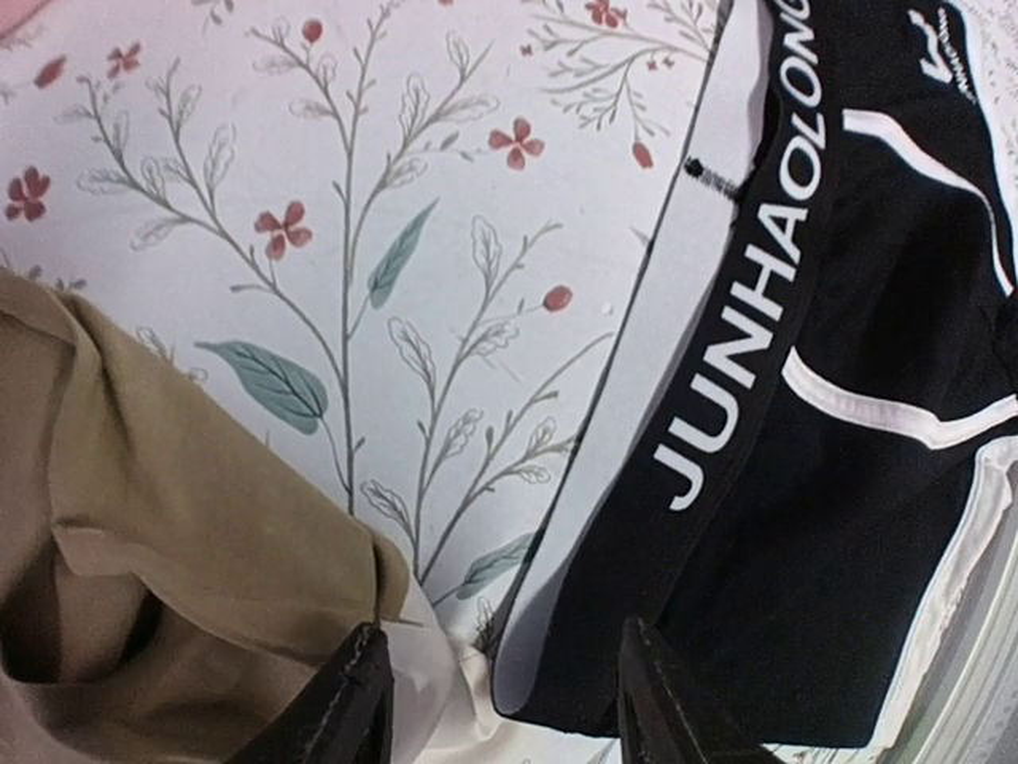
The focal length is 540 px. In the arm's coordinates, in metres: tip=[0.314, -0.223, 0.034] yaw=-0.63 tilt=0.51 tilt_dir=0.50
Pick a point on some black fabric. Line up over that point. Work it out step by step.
Black fabric: at (786, 581)
Spot straight below the gripper: (474, 586)
Error right in the picture ≈ 0.097 m
Error up in the picture ≈ -0.013 m
Picture right, in the arm's axes = (cos(yaw), sin(yaw)) = (cos(-0.63), sin(-0.63)) = (0.808, -0.589)
Picture up, in the arm's axes = (-sin(yaw), cos(yaw)) = (0.589, 0.808)
Move = error right × picture right + error up × picture up = 0.097 × (0.808, -0.589) + (-0.013) × (0.589, 0.808) = (0.071, -0.068) m
New position = tip + move = (0.314, -0.223) + (0.071, -0.068) = (0.385, -0.291) m
Length of the move = √(0.071² + (-0.068)²) = 0.098 m
Lined up before moving (within 0.02 m)? 0.098 ≥ 0.02, so no
